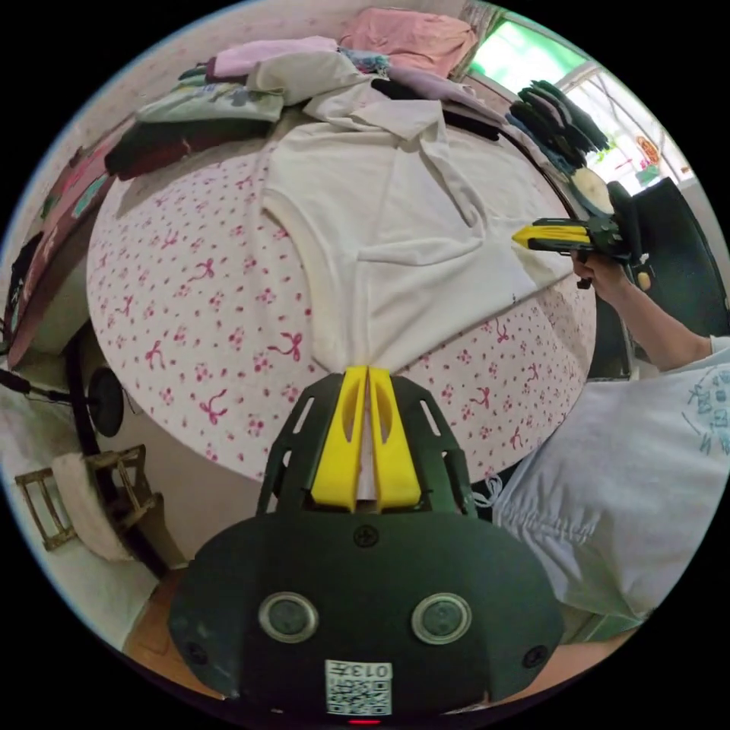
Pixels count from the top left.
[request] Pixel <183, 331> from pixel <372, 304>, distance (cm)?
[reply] 18.4 cm
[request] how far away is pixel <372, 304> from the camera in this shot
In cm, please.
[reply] 19.5 cm
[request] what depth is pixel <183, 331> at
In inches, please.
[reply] 6.1 in
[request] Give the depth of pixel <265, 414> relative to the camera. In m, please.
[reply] 0.168 m
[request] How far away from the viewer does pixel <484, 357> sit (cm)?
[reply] 22.7 cm
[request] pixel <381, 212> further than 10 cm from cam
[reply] yes
